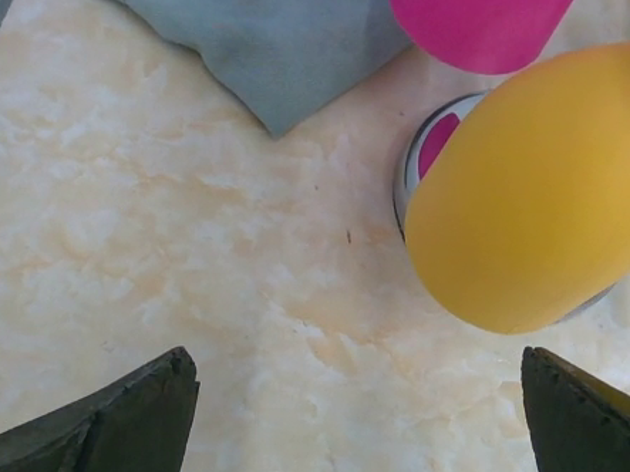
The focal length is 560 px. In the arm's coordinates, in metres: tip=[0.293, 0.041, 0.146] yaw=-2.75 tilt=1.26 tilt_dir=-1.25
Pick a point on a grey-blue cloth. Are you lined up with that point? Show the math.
Grey-blue cloth: at (289, 26)
Going straight down, the gripper lands at: (309, 430)
Gap right in the image: about -0.022 m
Gap up in the image: about 0.210 m
Image right, in the arm's axes = (cos(yaw), sin(yaw)) = (cos(-2.75), sin(-2.75)) = (-0.924, -0.382)
Image up, in the arm's axes = (-sin(yaw), cos(yaw)) = (0.382, -0.924)
Move = gap right * image right + gap up * image up = -0.022 * (-0.924, -0.382) + 0.210 * (0.382, -0.924) = (0.101, -0.186) m
New position = tip + move = (0.293, 0.041) + (0.101, -0.186) = (0.394, -0.145) m
Distance to move = sqrt(0.101^2 + (-0.186)^2) = 0.212 m
Lined up (within 0.02 m)? 0.212 >= 0.02, so no
